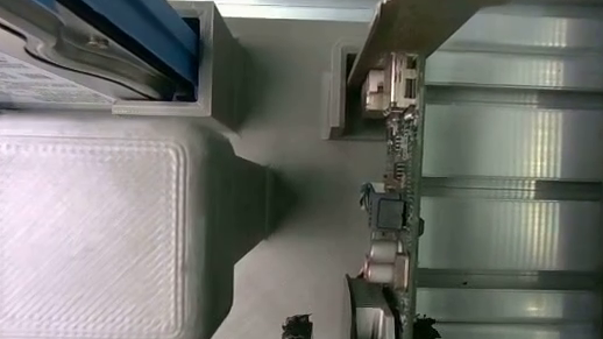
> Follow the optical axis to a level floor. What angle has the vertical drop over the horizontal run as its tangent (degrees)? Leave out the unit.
88
